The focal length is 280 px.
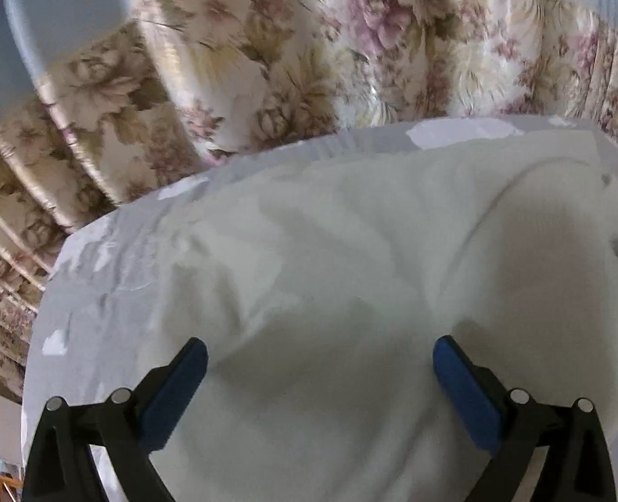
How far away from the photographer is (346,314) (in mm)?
134

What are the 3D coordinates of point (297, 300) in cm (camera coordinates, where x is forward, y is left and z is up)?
(14.2, 0.6, -2.6)

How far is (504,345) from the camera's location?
0.102m

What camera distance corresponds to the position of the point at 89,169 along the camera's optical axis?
30.3cm

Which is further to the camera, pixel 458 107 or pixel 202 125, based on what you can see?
pixel 458 107

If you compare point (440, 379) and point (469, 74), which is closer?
point (440, 379)

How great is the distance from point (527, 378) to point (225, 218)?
0.686 feet

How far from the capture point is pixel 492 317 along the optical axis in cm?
11.2

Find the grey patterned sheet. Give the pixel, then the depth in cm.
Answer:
(93, 276), 27.4 cm

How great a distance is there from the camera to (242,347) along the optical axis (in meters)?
0.133

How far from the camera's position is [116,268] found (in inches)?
10.66

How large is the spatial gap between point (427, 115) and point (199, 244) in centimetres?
44.7

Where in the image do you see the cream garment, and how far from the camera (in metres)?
[340, 286], 0.142 metres

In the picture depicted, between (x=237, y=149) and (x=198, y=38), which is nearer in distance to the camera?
(x=198, y=38)

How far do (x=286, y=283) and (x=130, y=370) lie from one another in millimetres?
175

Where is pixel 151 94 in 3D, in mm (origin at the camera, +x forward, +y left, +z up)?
(333, 252, 248)

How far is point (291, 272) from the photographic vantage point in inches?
5.91

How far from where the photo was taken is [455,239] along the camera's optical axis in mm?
138

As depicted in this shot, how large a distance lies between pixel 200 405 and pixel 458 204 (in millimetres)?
183
